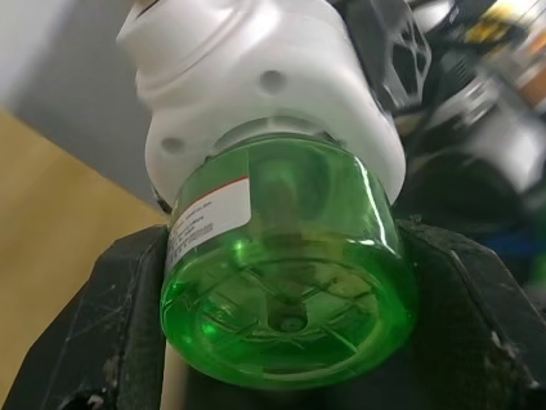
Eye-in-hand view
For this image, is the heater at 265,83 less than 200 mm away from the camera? Yes.
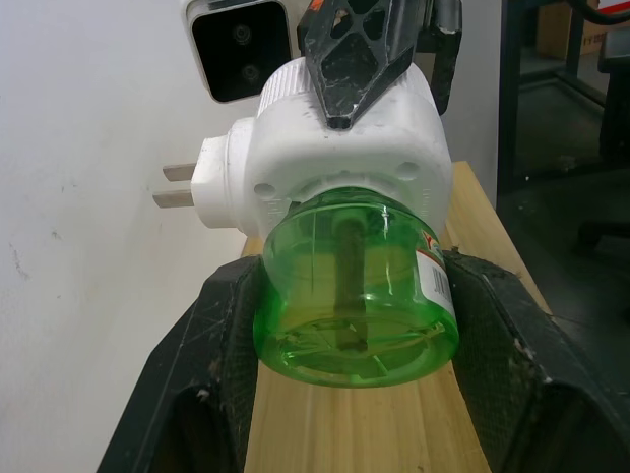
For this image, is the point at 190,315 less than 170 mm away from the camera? Yes.
